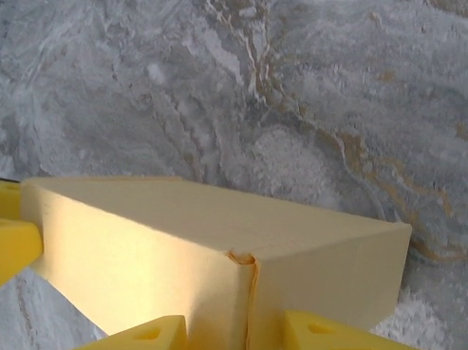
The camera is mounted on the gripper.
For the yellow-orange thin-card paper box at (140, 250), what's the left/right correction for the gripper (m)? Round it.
Left by 0.03 m

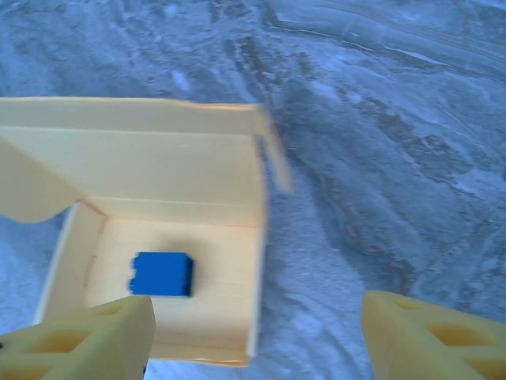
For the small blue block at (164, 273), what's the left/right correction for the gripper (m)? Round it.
Left by 0.07 m

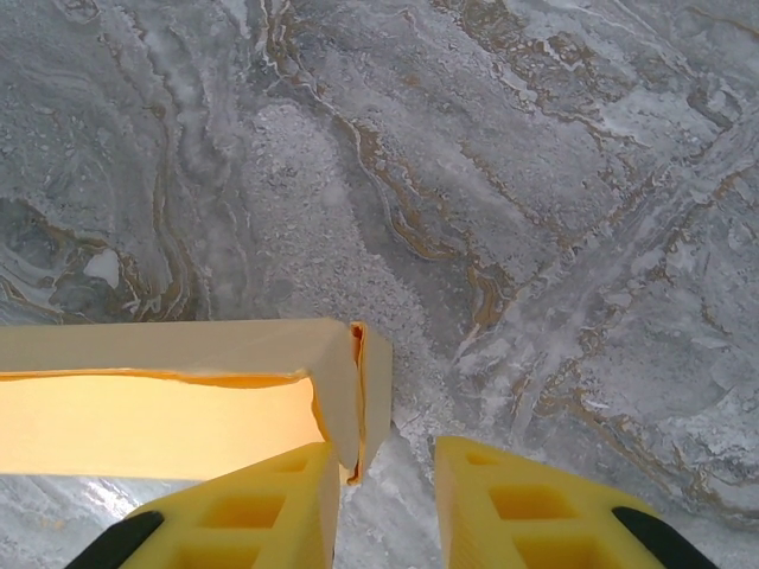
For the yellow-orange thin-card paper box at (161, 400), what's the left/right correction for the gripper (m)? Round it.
Left by 0.05 m

